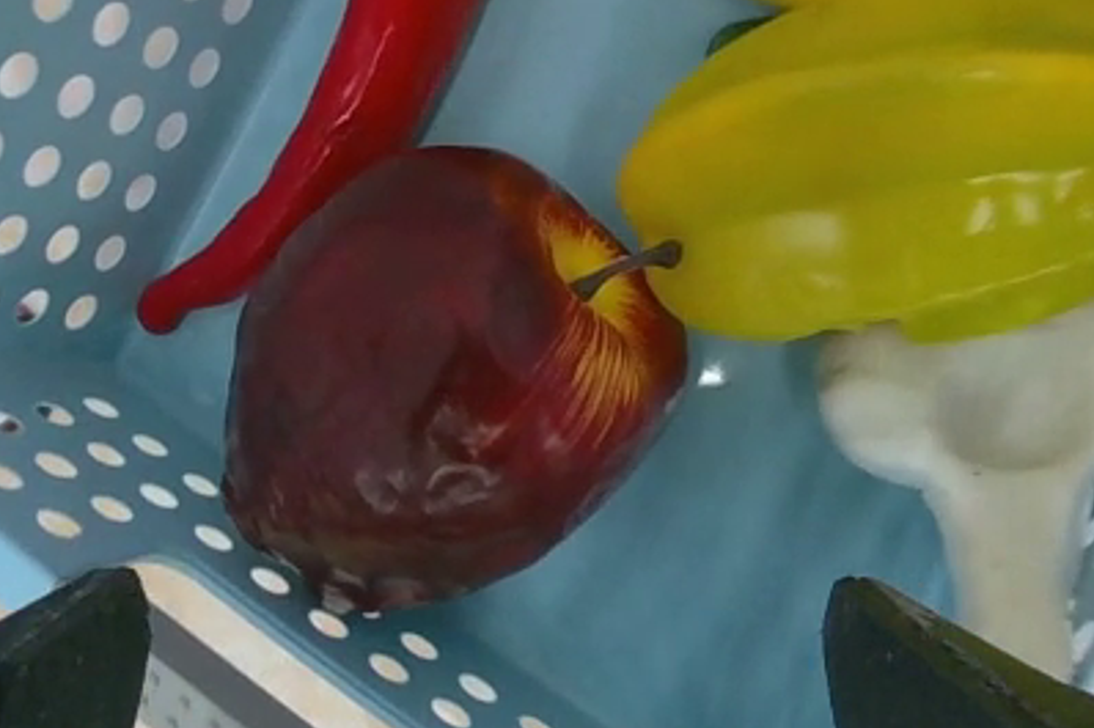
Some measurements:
1. How wide is the red apple from the gripper's point of view?
1) 0.9 inches
2) 4.7 inches
3) 2.7 inches
4) 1.5 inches
3
2. Of the red chili and the red apple, which is a longer way from the camera?
1) the red chili
2) the red apple
1
